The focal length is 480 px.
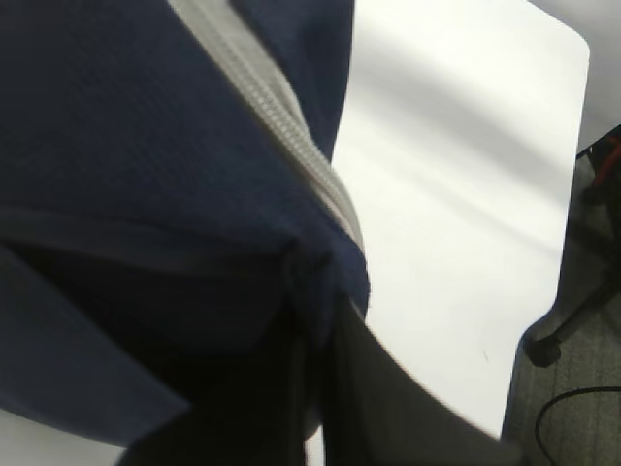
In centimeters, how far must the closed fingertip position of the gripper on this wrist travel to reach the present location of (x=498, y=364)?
26.0

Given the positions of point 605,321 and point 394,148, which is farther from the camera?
point 605,321

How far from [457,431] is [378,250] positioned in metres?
0.290

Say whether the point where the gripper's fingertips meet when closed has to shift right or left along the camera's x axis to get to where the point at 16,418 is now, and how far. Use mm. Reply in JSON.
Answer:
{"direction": "left", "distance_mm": 149}

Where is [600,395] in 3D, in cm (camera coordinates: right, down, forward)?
(76.1, 46.9, 126.6)

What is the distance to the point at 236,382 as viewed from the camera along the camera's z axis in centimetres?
7.6

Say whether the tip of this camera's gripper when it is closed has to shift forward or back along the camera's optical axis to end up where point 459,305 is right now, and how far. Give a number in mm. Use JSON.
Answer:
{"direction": "forward", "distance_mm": 229}

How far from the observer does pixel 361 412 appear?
0.068 m

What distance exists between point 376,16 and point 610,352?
128.6cm

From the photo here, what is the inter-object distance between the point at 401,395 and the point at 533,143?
442 mm

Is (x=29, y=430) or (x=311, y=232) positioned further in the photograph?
(x=29, y=430)

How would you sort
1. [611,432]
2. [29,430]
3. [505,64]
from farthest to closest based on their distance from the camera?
[611,432], [505,64], [29,430]

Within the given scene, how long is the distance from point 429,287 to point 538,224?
0.130 meters

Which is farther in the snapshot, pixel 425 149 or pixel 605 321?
pixel 605 321

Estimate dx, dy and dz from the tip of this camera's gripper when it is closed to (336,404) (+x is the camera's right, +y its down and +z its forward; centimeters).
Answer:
(0.2, -0.2, -3.6)

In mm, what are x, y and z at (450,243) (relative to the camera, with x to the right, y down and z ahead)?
(109, 20, 373)

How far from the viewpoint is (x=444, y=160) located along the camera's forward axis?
1.354ft

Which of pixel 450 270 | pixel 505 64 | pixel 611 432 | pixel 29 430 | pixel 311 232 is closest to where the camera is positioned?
pixel 311 232

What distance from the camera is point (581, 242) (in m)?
1.453

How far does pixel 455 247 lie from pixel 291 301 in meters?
0.290

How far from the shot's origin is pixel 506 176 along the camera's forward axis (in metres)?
0.425

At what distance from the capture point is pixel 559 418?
47.47 inches

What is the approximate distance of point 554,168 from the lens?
0.449 meters

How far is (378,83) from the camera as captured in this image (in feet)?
1.425

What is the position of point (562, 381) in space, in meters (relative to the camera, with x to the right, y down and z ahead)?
(0.657, 0.428, 1.257)

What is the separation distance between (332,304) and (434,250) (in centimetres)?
27.3

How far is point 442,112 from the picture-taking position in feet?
1.446
